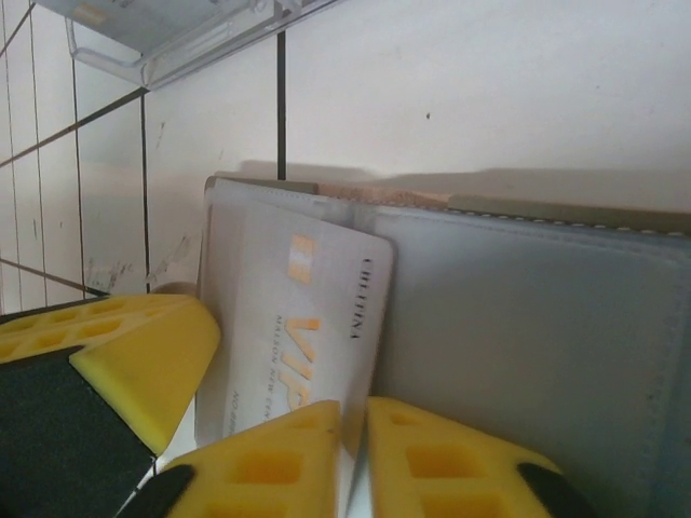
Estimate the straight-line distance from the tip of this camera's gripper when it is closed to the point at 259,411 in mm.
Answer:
38

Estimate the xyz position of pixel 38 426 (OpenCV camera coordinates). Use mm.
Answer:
(-71, 38, 97)

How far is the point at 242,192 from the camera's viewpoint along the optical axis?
0.12 metres

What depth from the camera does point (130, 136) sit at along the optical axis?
202 millimetres

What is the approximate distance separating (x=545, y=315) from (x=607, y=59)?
0.139 ft

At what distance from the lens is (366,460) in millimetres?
94

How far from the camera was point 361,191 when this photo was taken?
0.344 ft

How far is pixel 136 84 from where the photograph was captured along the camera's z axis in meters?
0.19

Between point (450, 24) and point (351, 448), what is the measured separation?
0.09 m

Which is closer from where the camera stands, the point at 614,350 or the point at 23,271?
the point at 614,350

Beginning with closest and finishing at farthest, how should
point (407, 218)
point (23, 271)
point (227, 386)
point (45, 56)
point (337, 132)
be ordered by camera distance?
1. point (407, 218)
2. point (337, 132)
3. point (227, 386)
4. point (45, 56)
5. point (23, 271)

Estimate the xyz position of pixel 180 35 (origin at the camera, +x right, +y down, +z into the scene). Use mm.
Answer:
(-59, -82, 151)

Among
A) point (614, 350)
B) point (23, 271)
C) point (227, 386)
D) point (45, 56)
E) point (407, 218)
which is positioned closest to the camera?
point (614, 350)

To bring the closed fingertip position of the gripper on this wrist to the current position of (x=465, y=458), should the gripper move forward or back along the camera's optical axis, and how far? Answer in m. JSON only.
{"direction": "back", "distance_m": 0.025}

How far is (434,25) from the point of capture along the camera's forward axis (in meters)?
0.09

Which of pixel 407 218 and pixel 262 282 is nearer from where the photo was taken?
pixel 407 218

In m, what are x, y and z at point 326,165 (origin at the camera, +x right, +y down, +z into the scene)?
(-0.005, -0.026, 0.113)

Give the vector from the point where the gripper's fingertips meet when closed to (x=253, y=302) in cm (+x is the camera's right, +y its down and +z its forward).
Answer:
(-2.8, -2.3, 2.6)

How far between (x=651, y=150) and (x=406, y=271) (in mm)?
44

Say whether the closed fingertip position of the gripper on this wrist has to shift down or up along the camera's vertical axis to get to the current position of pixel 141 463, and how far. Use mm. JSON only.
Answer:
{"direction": "down", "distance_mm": 17}

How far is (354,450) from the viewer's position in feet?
0.31

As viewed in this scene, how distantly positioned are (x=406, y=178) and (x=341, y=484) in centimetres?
7.1

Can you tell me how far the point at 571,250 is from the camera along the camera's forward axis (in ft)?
0.21

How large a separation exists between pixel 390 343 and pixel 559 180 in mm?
44

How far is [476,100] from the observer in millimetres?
83

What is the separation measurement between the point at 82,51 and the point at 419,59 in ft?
0.77

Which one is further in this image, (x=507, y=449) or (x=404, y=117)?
(x=404, y=117)
